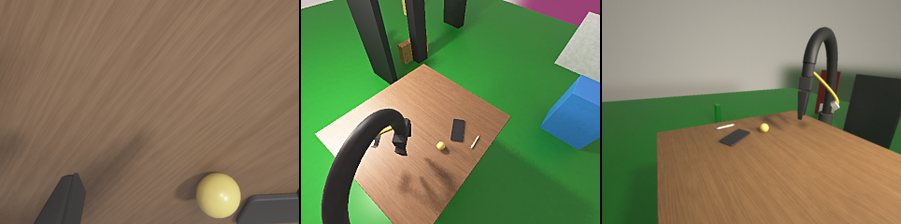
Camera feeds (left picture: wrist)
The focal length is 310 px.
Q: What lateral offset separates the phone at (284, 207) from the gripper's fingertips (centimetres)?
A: Approximately 13.0 centimetres to the right.
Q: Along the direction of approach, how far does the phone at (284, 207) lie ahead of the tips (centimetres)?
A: Around 9.6 centimetres forward.
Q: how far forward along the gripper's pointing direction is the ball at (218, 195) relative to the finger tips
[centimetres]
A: The ball at (218, 195): 6.5 centimetres.
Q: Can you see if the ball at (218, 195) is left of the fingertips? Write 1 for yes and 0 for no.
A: 0
